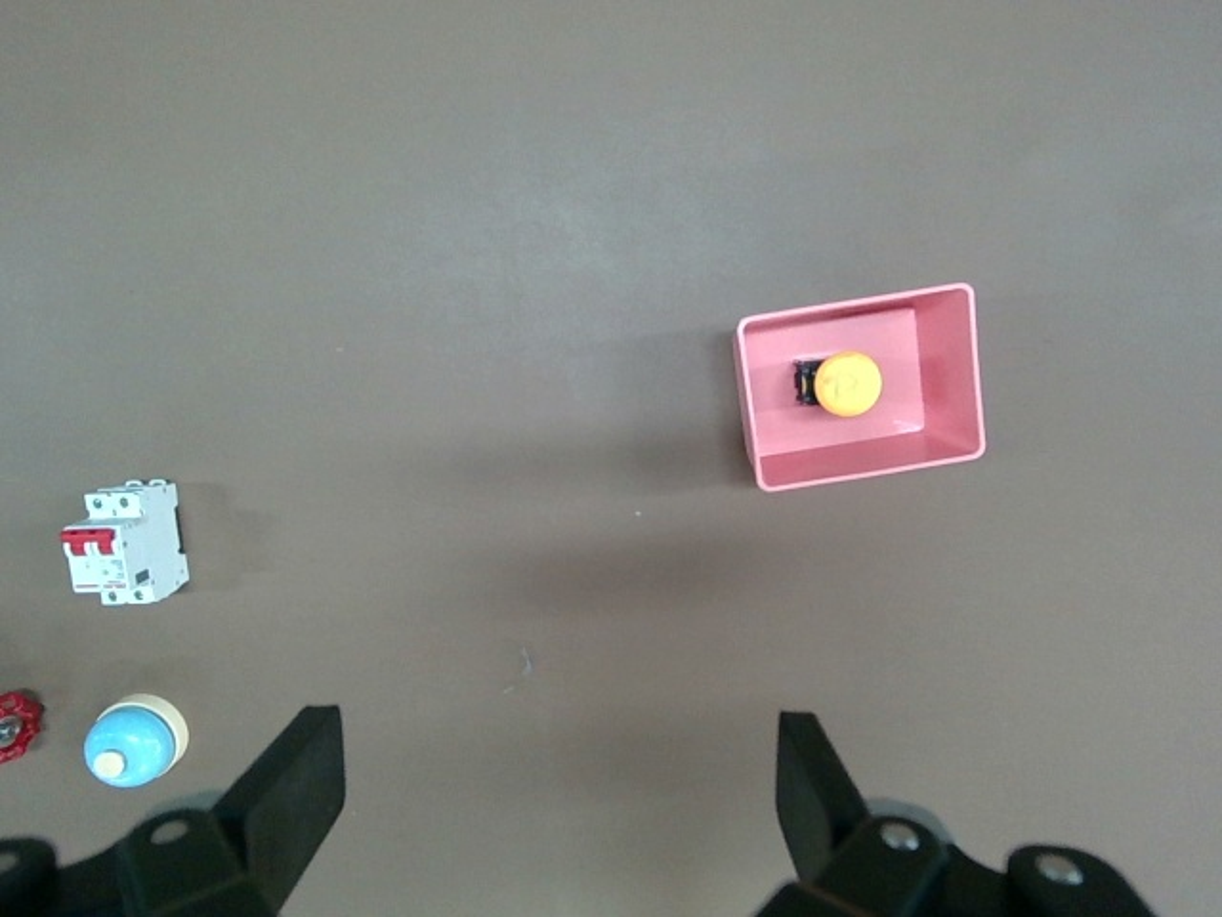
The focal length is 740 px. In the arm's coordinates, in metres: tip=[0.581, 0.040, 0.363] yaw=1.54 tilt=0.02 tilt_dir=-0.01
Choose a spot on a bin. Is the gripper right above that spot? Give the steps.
Bin: at (951, 383)
Where the gripper would land: (595, 475)
Offset right in the picture ≈ 0.235 m
Offset up in the picture ≈ 0.063 m
Picture right, in the arm's axes = (cos(yaw), sin(yaw)) = (cos(1.54), sin(1.54)) = (0.031, 1.000)
Picture up, in the arm's axes = (-sin(yaw), cos(yaw)) = (-1.000, 0.031)
Move = offset right · picture right + offset up · picture up = 0.235 · (0.031, 1.000) + 0.063 · (-1.000, 0.031) = (-0.056, 0.237) m
Target = tip + move = (0.581, 0.040) + (-0.056, 0.237) = (0.525, 0.277) m
Length of the move = √((-0.056)² + 0.237²) = 0.244 m
Lined up (within 0.02 m)? 0.244 ≥ 0.02, so no
